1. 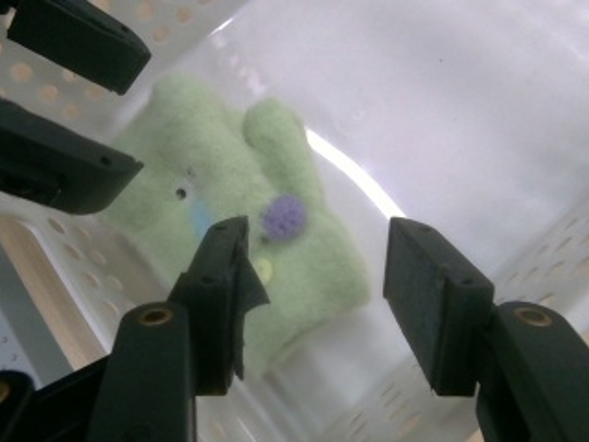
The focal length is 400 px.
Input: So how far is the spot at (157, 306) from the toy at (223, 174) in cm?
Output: 7.6 cm
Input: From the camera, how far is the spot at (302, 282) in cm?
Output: 13.7 cm
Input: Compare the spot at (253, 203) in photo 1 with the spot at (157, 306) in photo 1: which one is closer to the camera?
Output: The spot at (157, 306) in photo 1
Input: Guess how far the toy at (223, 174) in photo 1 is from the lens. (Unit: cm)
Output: 13.7 cm
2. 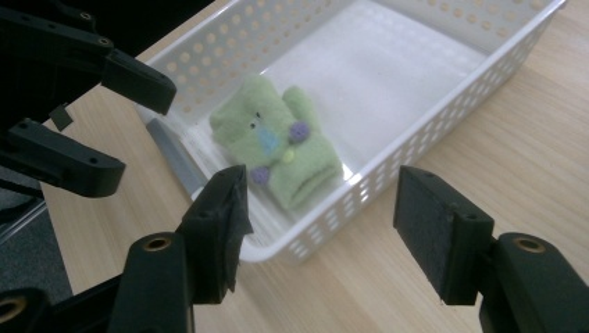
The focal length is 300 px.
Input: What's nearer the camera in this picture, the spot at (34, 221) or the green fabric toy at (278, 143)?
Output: The green fabric toy at (278, 143)
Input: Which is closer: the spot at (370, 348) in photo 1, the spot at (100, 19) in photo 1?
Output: The spot at (100, 19) in photo 1
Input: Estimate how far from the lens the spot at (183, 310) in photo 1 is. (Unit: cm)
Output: 6.7 cm
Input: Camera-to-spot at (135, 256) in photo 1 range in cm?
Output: 19.5 cm
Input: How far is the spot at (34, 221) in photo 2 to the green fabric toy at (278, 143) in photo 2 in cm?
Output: 141.8 cm
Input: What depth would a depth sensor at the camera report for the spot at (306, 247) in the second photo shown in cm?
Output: 20.7 cm
